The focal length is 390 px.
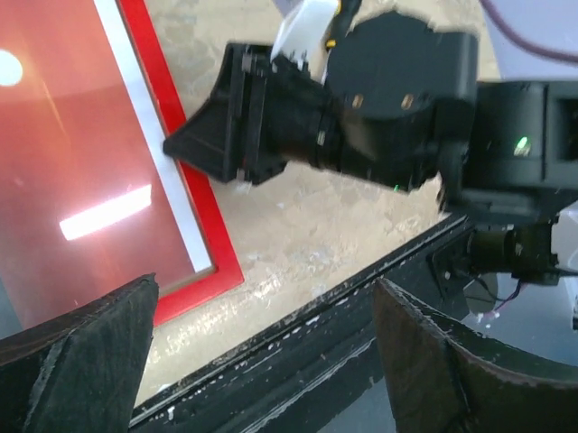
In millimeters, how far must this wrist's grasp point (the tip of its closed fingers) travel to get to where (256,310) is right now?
248

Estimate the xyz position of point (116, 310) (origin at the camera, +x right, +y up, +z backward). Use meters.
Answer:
(-0.048, -0.026, -0.107)

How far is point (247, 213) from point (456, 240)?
0.330m

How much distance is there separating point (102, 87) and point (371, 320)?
1.238 feet

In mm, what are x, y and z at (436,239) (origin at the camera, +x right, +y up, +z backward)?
(207, -32, -544)

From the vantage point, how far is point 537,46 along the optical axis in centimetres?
68.0

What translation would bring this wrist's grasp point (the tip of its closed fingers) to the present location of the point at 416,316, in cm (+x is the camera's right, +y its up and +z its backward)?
(4.3, -0.1, 4.5)

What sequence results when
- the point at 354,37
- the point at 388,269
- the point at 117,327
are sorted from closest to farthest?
1. the point at 117,327
2. the point at 354,37
3. the point at 388,269

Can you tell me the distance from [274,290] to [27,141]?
0.250 meters

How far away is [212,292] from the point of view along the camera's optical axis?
1.166ft

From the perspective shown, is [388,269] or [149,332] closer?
[149,332]

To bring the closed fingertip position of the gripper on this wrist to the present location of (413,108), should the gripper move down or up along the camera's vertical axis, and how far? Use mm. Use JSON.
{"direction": "up", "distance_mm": 73}

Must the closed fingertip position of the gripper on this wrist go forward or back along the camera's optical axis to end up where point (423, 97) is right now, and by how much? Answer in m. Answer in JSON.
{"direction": "forward", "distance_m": 0.023}

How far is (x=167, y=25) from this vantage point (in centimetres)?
35.9

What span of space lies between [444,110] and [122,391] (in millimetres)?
168

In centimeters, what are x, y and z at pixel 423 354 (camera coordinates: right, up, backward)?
(3.3, -3.4, -9.4)

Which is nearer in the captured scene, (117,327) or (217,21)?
(117,327)

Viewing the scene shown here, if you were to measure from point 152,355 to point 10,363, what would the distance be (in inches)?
11.24

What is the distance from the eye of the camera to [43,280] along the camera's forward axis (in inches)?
11.37

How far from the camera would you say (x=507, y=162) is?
0.217 meters

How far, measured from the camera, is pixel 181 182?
1.153 feet

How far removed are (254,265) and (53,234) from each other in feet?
0.580

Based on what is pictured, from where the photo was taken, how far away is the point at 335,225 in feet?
1.472

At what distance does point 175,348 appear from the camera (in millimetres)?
338

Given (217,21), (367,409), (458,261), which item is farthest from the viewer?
(458,261)

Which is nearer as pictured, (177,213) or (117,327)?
(117,327)

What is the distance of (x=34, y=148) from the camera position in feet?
0.952
